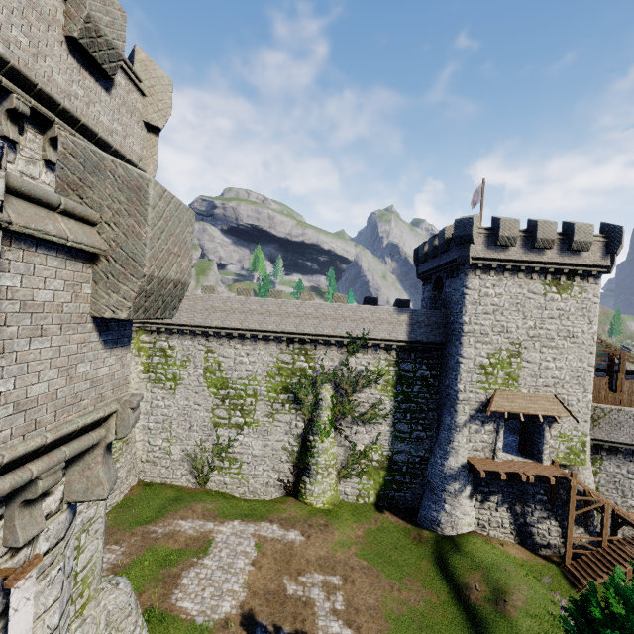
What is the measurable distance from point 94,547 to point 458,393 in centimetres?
2172

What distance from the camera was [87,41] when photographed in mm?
7523

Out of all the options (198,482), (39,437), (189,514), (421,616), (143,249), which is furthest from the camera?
(198,482)

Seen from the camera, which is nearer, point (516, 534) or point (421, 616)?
point (421, 616)

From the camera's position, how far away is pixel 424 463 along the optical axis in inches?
1025

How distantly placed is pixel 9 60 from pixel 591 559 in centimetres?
3463

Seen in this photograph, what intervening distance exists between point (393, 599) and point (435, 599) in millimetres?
2487

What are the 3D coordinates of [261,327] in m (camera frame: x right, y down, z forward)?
(-4.54, 0.84, 25.69)

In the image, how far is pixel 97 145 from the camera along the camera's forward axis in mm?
8664

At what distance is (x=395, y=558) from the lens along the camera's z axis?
69.6ft

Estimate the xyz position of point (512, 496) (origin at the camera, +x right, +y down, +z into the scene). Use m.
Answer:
(14.32, 13.16, 23.20)

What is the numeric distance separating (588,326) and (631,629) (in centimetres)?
2104

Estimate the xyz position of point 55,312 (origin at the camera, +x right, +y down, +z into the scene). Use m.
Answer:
(-2.81, -0.05, 3.41)

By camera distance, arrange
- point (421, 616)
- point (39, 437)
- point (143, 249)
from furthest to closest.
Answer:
point (421, 616)
point (143, 249)
point (39, 437)

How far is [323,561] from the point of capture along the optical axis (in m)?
19.9

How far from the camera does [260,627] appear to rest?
15.3 m

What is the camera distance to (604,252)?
2227 centimetres

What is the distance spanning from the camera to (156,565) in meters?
18.0

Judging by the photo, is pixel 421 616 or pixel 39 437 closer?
pixel 39 437

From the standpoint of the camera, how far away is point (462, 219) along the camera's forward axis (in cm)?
2242

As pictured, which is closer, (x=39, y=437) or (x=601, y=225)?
(x=39, y=437)

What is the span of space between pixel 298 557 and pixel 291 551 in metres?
0.57

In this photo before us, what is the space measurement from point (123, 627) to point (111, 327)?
41.1 feet
